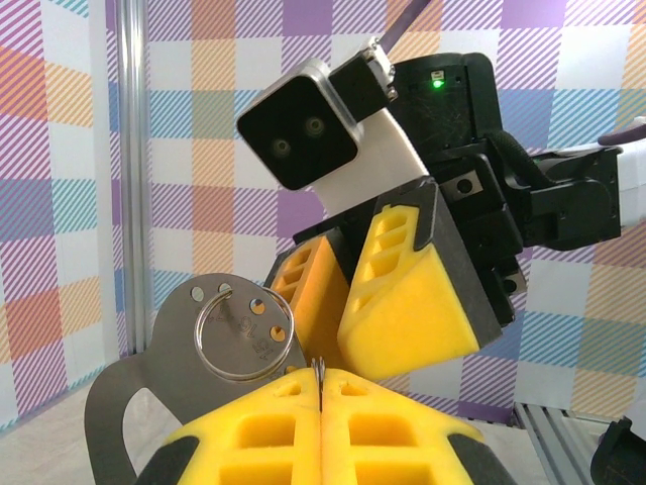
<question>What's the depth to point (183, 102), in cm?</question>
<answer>75cm</answer>
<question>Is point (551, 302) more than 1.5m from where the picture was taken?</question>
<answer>No</answer>
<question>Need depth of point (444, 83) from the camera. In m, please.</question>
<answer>0.21m</answer>
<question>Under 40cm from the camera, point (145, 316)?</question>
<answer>No</answer>
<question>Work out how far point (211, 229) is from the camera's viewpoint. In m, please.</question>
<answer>0.78m</answer>
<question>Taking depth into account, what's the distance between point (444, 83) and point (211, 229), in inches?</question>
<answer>25in</answer>
